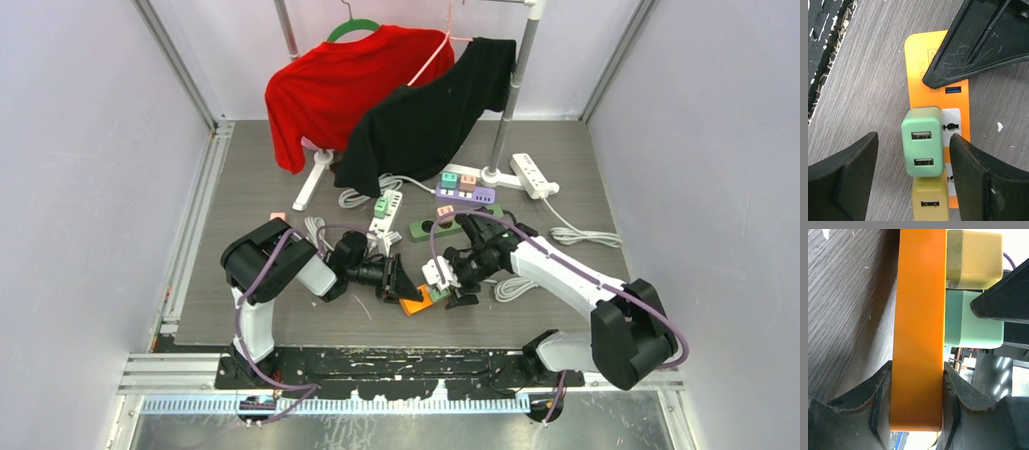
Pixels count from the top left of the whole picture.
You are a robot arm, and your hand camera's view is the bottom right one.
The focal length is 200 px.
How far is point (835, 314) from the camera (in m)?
0.102
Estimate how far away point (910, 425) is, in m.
0.114
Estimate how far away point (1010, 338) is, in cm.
18.2
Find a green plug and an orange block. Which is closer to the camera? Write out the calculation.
Green plug: at (967, 321), depth ≈ 14.3 cm
Orange block: at (916, 321), depth ≈ 12.1 cm
Compare the depths: 12.1 < 14.3
Closer: orange block
